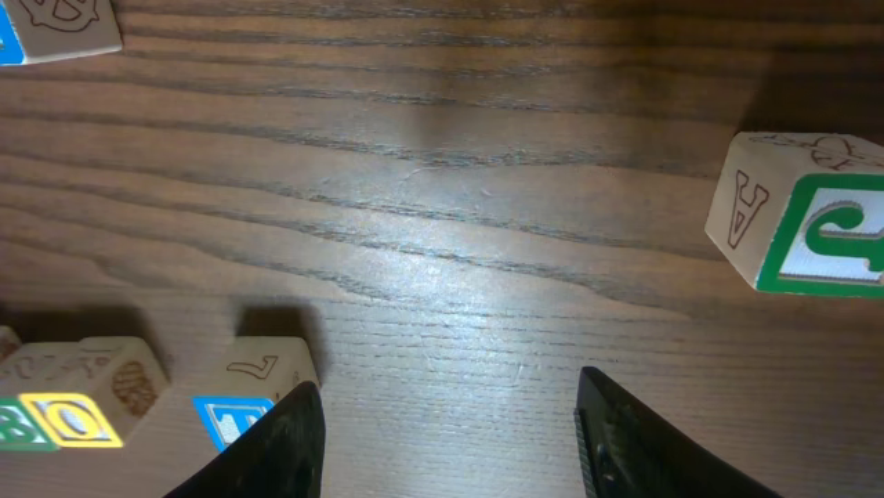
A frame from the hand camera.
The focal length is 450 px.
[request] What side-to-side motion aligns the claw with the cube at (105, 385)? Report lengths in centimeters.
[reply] 12.3cm to the left.
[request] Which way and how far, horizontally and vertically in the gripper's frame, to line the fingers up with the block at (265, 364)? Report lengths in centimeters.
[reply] 6.2cm to the left, 3.4cm down.
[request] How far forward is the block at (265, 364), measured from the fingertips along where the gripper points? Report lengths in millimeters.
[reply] 56mm.
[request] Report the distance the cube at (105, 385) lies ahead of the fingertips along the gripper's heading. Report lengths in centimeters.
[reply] 5.5cm.
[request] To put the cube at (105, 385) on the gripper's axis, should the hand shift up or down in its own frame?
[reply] Down.
